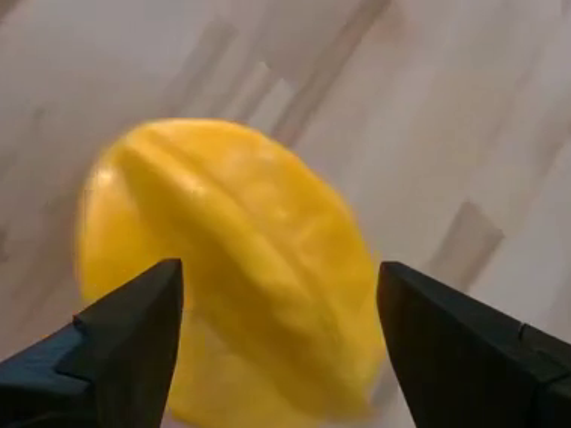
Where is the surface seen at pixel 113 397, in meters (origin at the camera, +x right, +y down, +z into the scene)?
(-0.023, 0.025, 0.065)

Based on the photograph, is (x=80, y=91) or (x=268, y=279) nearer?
(x=268, y=279)

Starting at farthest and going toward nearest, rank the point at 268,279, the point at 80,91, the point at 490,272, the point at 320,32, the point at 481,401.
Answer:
1. the point at 490,272
2. the point at 320,32
3. the point at 80,91
4. the point at 268,279
5. the point at 481,401

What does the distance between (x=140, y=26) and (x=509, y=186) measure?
0.639 ft

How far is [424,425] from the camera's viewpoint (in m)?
0.089

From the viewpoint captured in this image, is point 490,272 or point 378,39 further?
point 490,272

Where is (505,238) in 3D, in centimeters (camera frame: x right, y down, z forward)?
(11.0, 1.2, 25.6)

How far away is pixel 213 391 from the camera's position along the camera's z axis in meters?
0.135

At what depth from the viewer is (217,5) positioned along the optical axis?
0.173 meters

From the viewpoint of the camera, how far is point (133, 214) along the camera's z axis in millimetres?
134

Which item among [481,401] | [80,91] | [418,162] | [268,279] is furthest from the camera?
[418,162]

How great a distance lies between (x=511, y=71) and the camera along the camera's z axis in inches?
9.95

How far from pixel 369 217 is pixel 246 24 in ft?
0.308

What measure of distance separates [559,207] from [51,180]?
0.256 meters

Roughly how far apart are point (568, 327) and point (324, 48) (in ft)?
0.692

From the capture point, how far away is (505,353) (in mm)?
68

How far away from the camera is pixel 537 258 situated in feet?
0.882

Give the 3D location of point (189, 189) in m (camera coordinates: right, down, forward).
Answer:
(-0.026, -0.007, 0.130)

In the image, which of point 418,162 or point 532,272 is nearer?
point 418,162

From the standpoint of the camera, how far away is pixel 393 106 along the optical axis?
216 millimetres

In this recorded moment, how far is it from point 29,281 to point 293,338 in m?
0.084

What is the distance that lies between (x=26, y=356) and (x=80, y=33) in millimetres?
122

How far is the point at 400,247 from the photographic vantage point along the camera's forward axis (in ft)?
0.728
